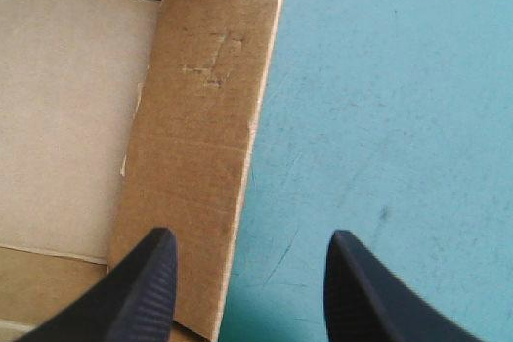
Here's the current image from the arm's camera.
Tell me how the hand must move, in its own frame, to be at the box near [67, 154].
Left by 11.4 centimeters; down by 4.5 centimeters; forward by 17.6 centimeters.
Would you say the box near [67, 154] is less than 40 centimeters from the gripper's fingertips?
Yes.
